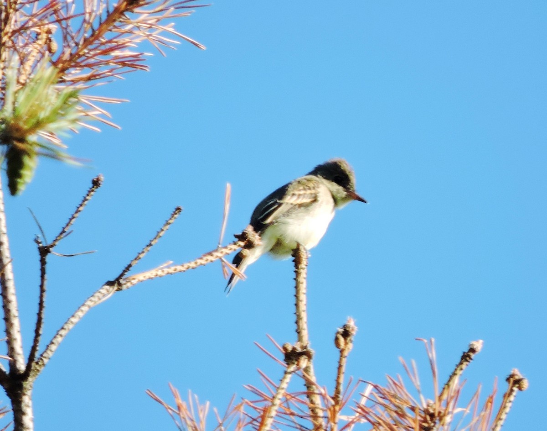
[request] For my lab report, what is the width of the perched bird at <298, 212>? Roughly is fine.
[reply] 5 cm
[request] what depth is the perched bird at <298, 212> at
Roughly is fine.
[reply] 72 cm
